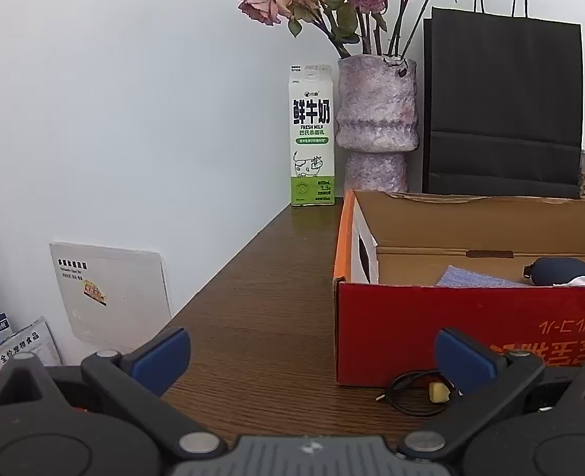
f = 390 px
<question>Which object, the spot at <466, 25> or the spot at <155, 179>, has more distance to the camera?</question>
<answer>It's the spot at <155, 179>.</answer>
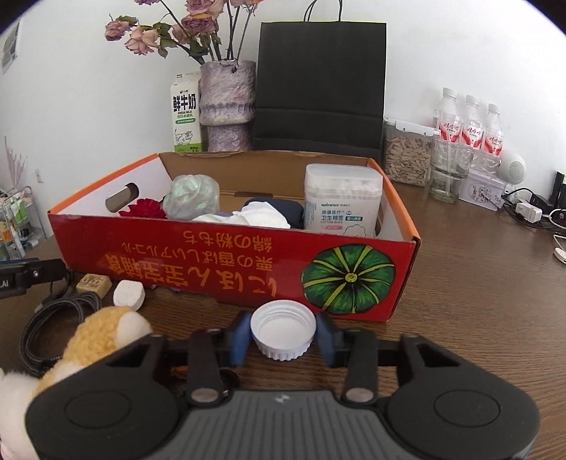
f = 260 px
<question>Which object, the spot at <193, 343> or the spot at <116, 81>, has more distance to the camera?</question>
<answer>It's the spot at <116, 81>.</answer>
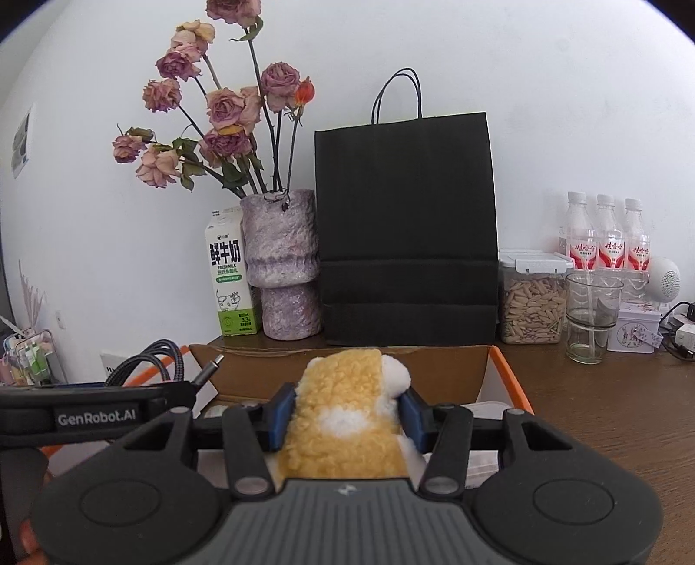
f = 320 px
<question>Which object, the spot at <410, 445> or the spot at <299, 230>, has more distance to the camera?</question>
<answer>It's the spot at <299, 230>.</answer>
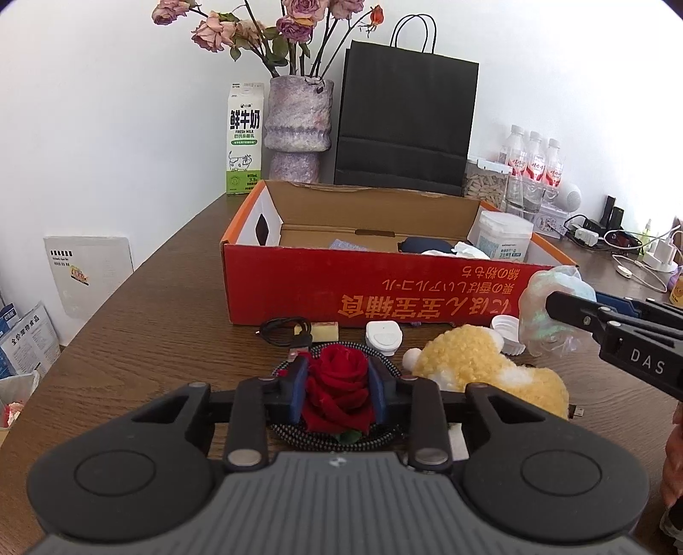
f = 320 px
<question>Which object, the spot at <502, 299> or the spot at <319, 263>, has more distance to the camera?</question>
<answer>It's the spot at <502, 299>.</answer>
